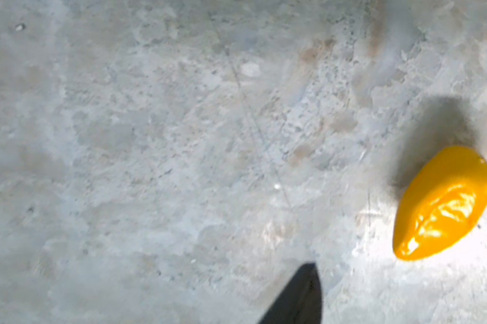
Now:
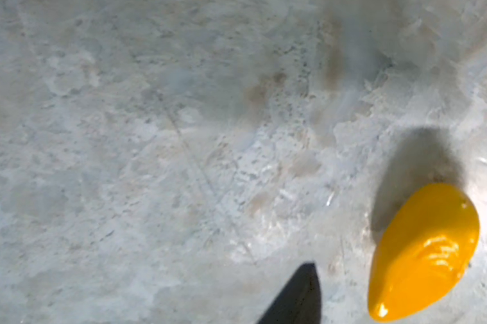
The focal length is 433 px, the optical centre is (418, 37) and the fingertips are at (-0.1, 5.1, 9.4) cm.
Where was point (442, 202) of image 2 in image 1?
[462, 158]
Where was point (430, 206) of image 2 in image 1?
[451, 163]
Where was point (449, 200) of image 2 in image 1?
[468, 156]
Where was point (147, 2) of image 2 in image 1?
out of view
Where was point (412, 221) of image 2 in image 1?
[434, 175]
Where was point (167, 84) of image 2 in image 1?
[234, 41]
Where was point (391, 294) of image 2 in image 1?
[415, 234]
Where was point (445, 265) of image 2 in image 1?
[463, 211]
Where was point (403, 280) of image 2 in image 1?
[426, 221]
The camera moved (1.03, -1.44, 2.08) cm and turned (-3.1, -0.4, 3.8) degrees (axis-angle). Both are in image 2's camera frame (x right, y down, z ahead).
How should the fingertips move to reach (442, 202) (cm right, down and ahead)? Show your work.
Match in image 1: (462, 158)
Lens distortion: small
With the camera's turn undone = (462, 158) rotated by (3.1, 0.4, -3.8) degrees = (472, 130)
Disparity in y = 130 - 202 = -72 px
Pixels from centre = 130 - 37 = 93 px
Depth = (focal length · move down - pixels from centre · move ahead) / disparity = (433 · (-1.44) - 93 · 2.08) / (-72) = (-623.52 - 193.44) / (-72) = -816.96 / (-72) = 11.3 cm
Right of the camera ≈ 0.6 cm
Down from the camera ≈ 4.0 cm
From the fingertips = (right, down, depth) - fingertips = (0.6, 4.0, 11.3) - (-0.1, 5.1, 9.4) = (0.7, -1.1, 1.9) cm
If I closed now, would that point be between the fingertips? no
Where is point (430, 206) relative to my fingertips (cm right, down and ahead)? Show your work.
Match in image 1: (451, 163)
Lens distortion: small
With the camera's turn undone = (451, 163) rotated by (3.1, 0.4, -3.8) degrees = (461, 136)
Disparity in y = 136 - 206 = -70 px
Pixels from centre = 136 - 37 = 99 px
Depth = (focal length · move down - pixels from centre · move ahead) / disparity = (433 · (-1.44) - 99 · 2.08) / (-70) = (-623.52 - 205.92) / (-70) = -829.44 / (-70) = 11.8 cm
Right of the camera ≈ 0.3 cm
Down from the camera ≈ 4.4 cm
From the fingertips = (right, down, depth) - fingertips = (0.3, 4.4, 11.8) - (-0.1, 5.1, 9.4) = (0.4, -0.7, 2.4) cm
If I closed now, would that point be between the fingertips? no
